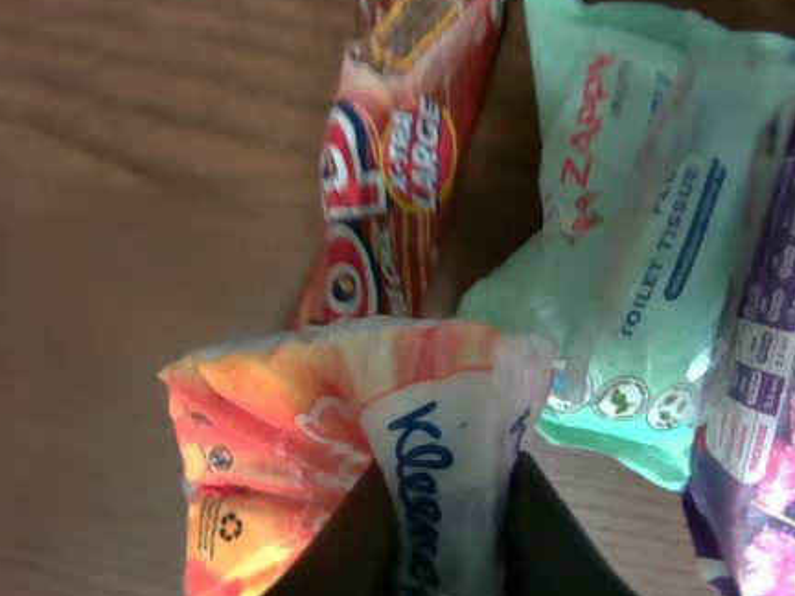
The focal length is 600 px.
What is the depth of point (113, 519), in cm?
19.8
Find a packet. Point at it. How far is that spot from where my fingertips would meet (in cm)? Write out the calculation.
Where the fingertips would meet: pixel (440, 487), depth ≈ 9.5 cm
Packet: pixel (418, 54), depth ≈ 15.7 cm
Ahead = object depth − fingertip depth = 15.7 − 9.5 = 6.2 cm
Right of the fingertips ≈ -0.6 cm
Down from the fingertips ≈ -9.2 cm
Total distance = √(ahead² + right² + down²) = √(6.2² + (-0.6)² + (-9.2)²) = 11.1 cm
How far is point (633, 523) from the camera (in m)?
0.181
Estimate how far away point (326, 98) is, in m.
0.185
